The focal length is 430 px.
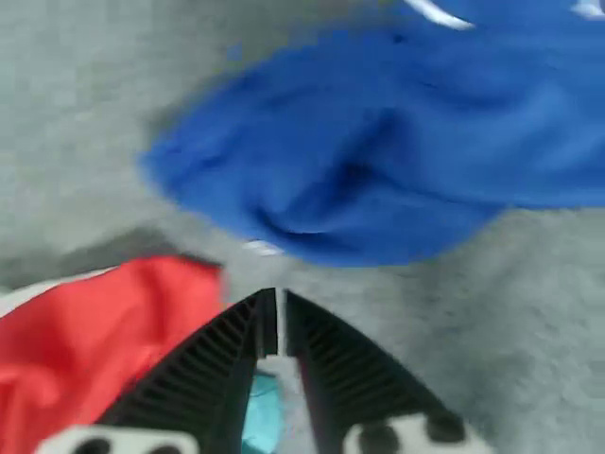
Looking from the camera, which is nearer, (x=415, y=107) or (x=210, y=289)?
(x=415, y=107)

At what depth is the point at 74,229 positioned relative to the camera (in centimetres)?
22.3

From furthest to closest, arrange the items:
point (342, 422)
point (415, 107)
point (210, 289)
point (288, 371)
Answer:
point (288, 371), point (210, 289), point (415, 107), point (342, 422)

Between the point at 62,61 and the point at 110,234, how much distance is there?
85mm

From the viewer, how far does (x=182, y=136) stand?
201mm

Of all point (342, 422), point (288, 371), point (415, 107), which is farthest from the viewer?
point (288, 371)

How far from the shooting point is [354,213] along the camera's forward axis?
0.684 ft

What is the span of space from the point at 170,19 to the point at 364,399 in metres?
0.18

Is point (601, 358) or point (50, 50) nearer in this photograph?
point (50, 50)

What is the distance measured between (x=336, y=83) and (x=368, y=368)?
138 millimetres

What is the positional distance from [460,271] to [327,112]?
0.350 ft

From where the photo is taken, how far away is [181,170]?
20.4cm

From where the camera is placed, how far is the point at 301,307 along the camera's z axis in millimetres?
121

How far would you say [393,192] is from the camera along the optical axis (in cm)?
20.6

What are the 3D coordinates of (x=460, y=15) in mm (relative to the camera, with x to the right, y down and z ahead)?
(69, -92, 185)

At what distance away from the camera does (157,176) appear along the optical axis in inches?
8.15

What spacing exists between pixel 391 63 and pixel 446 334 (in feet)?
0.47

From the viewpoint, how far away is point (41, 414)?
19.2cm

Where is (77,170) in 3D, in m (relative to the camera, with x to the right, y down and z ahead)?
(-0.112, -0.029, 0.214)

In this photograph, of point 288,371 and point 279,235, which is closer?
point 279,235

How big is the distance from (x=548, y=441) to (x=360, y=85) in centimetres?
22.2

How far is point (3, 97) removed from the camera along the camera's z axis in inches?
8.09

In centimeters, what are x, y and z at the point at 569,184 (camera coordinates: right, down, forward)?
(12.5, -2.0, 20.0)
